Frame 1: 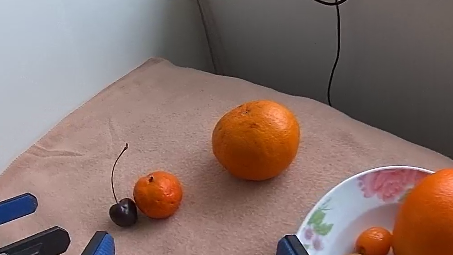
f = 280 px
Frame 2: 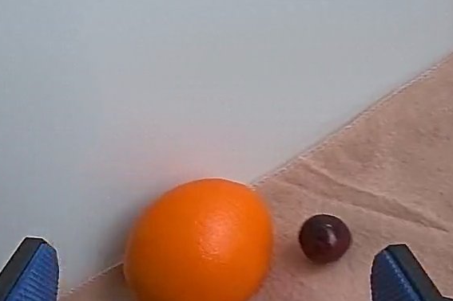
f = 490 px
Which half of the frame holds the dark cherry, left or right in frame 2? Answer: right
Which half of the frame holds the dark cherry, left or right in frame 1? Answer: left
